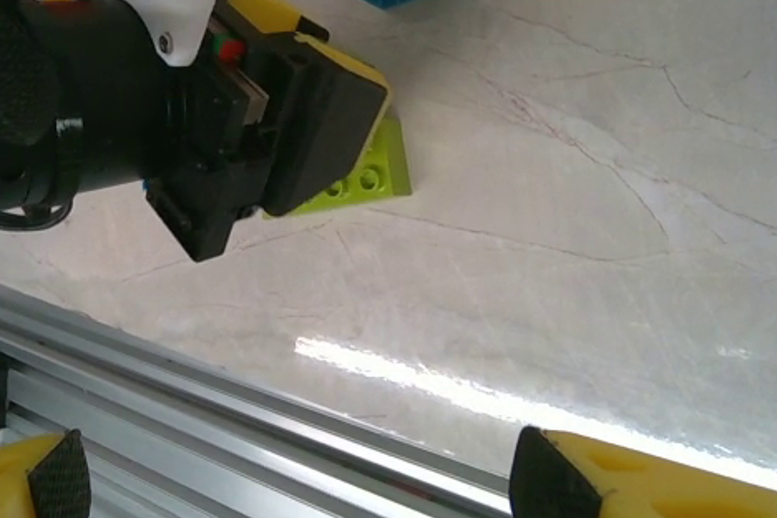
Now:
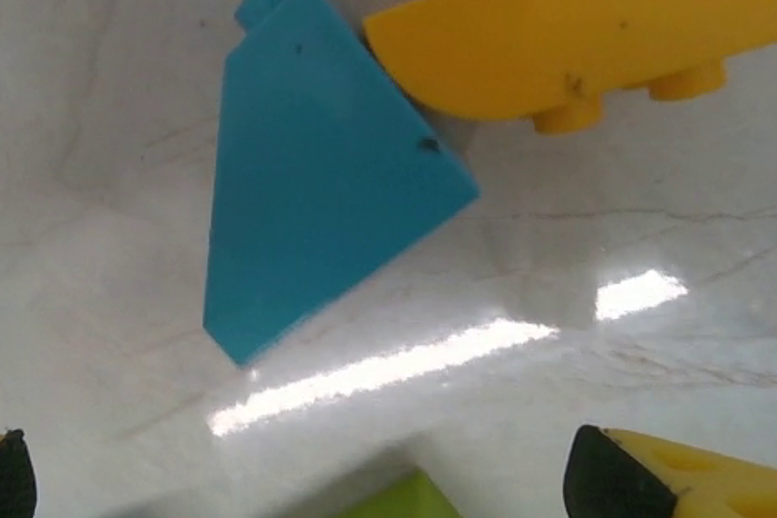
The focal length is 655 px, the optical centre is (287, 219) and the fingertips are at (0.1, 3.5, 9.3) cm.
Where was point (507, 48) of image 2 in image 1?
out of view
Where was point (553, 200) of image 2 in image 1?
[519, 8]
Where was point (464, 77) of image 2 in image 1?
out of view
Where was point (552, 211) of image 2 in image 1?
[516, 14]
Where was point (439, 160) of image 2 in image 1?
out of view
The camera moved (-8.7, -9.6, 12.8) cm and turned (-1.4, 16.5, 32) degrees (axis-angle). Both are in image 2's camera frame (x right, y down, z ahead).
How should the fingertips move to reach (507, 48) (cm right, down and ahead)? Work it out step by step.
Same point in image 1: out of view, so can't triangulate
Estimated depth ≈ 8.5 cm
Right of the camera = (x - centre x) * depth / focal length = (507 - 287) * 8.5 / 655 = 2.9 cm
Down from the camera = (y - centre y) * depth / focal length = (48 - 219) * 8.5 / 655 = -2.2 cm
From the fingertips = (right, down, depth) - fingertips = (2.9, -2.2, 8.5) - (0.1, 3.5, 9.3) = (2.8, -5.7, -0.8) cm
Between the fingers? no
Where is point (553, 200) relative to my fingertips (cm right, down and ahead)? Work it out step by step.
Same point in image 1: (519, 8)
Lens distortion: small
With the camera's turn undone = (519, 8) rotated by (1.4, -16.5, -32) degrees = (186, -41)
Disparity in x = 186 - 553 = -367 px
Pixels from centre = 186 - 287 = -101 px
Depth = (focal length * move right - pixels from centre * move ahead) / disparity = (655 * (-8.7) - (-101) * 12.8) / (-367) = (-5698.5 - (-1292.8)) / (-367) = -4405.7 / (-367) = 12.0 cm
Right of the camera = (x - centre x) * depth / focal length = (553 - 287) * 12.0 / 655 = 4.9 cm
Down from the camera = (y - centre y) * depth / focal length = (200 - 219) * 12.0 / 655 = -0.3 cm
From the fingertips = (right, down, depth) - fingertips = (4.9, -0.3, 12.0) - (0.1, 3.5, 9.3) = (4.8, -3.8, 2.7) cm
Between the fingers? no
